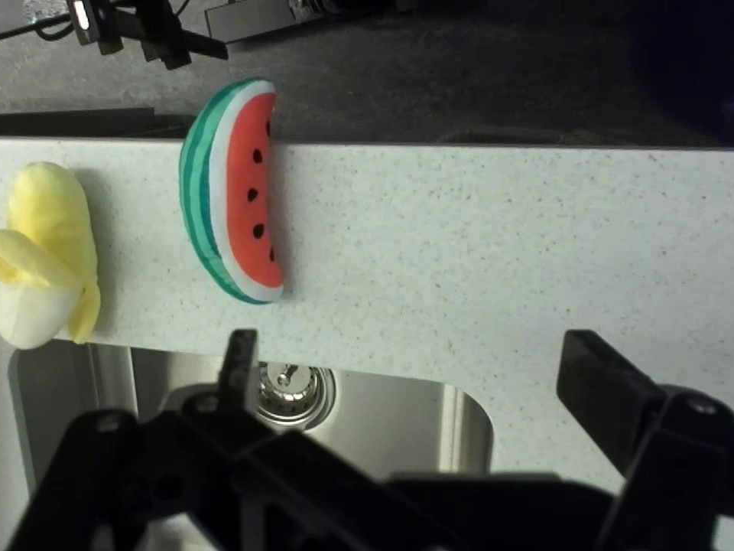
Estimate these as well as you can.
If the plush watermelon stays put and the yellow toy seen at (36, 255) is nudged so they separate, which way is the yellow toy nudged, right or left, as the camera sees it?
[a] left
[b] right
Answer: [a] left
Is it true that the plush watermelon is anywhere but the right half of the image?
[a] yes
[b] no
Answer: [a] yes
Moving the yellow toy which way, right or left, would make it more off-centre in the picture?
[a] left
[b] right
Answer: [a] left
